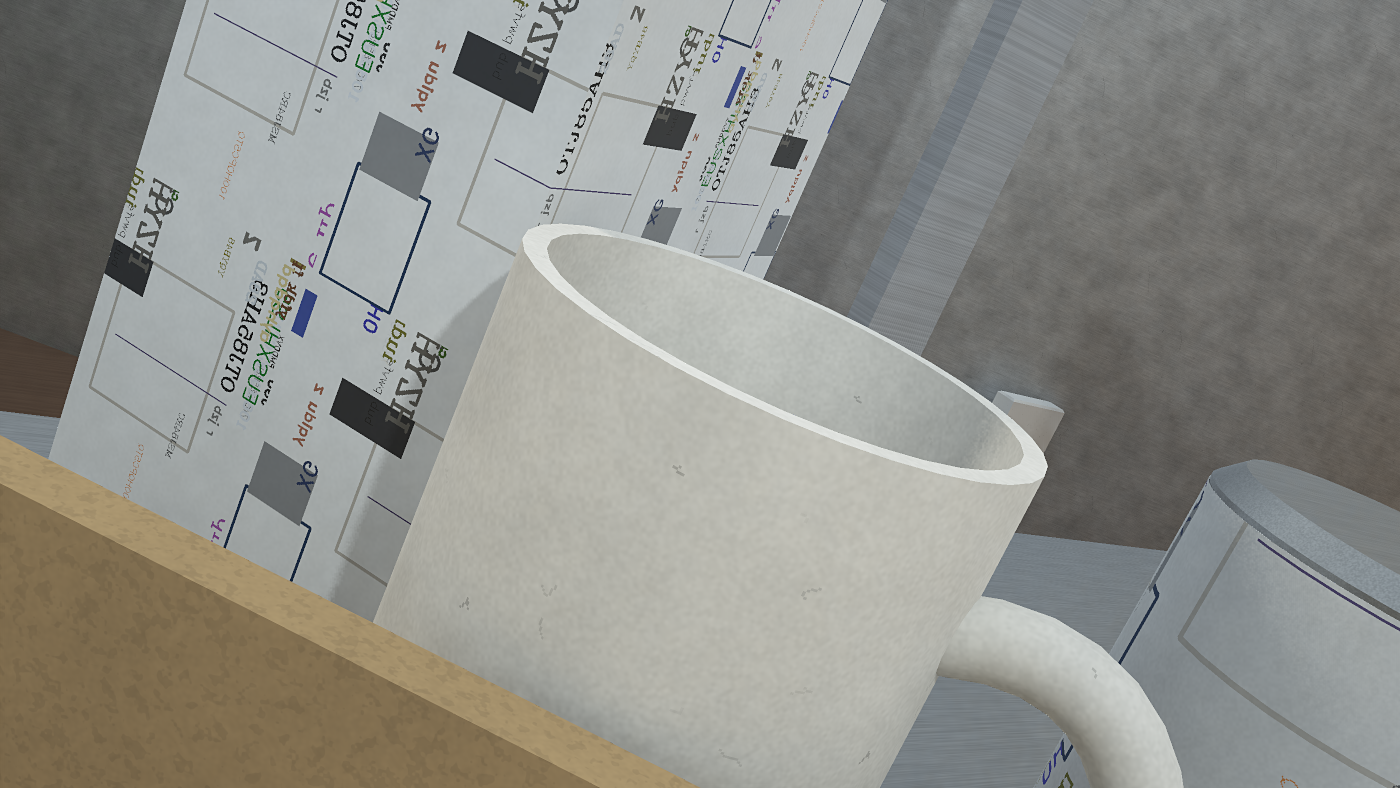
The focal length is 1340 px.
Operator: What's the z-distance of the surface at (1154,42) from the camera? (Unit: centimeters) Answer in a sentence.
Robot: It's 237.1cm away.
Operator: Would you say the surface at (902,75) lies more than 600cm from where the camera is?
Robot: no
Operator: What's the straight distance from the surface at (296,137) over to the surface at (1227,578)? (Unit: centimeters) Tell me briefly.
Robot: Somewhere around 15.4cm.
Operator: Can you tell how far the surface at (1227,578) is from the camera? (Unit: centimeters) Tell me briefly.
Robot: Around 20.6cm.
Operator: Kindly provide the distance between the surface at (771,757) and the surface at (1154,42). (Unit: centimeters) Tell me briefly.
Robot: roughly 245.7cm
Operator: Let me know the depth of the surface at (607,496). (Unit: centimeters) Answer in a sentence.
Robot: Its depth is about 13.4cm.
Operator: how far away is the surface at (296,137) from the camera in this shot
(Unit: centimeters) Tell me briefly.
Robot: Looks like 19.3cm.
